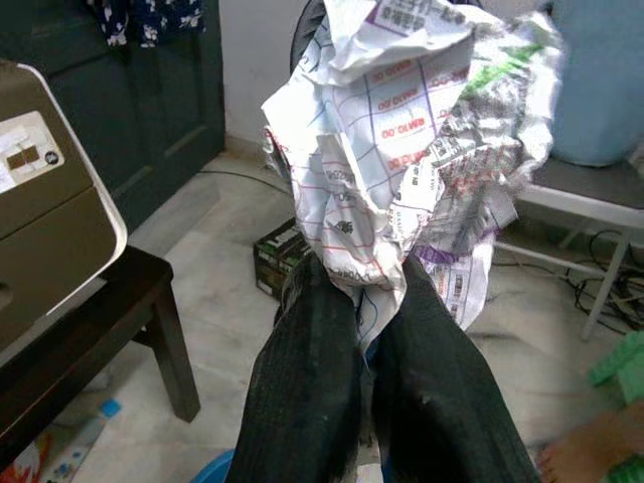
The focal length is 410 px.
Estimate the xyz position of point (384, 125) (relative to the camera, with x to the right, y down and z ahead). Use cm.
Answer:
(1.0, -1.8, 6.6)

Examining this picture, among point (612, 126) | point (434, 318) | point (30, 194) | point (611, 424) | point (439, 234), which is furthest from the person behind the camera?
point (612, 126)

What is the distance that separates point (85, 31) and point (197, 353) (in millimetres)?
752

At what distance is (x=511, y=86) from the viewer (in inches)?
2.94

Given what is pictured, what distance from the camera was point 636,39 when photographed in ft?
2.96

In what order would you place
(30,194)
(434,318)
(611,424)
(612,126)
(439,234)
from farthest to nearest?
(612,126) > (611,424) > (30,194) > (439,234) > (434,318)

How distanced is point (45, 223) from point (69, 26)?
70.1cm

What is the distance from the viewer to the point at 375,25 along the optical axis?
6.5 centimetres

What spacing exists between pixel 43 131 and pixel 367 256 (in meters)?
0.40

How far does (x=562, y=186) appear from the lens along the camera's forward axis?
89.2cm

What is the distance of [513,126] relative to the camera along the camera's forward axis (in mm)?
77

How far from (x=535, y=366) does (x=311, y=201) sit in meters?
1.10

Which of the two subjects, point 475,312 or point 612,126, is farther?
point 612,126

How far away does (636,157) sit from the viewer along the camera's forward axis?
1.02 m

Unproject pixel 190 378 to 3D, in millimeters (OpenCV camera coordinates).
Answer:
(-244, 263, 765)

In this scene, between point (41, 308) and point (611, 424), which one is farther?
point (611, 424)

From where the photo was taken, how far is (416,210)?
6.9cm

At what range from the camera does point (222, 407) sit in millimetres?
856

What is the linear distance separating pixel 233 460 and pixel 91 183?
16.54 inches

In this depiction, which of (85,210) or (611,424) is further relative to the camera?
(611,424)

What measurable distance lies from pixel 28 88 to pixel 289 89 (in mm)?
374

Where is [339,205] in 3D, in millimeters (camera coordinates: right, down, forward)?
(3, -5, 65)

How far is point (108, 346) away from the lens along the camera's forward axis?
1.632 feet
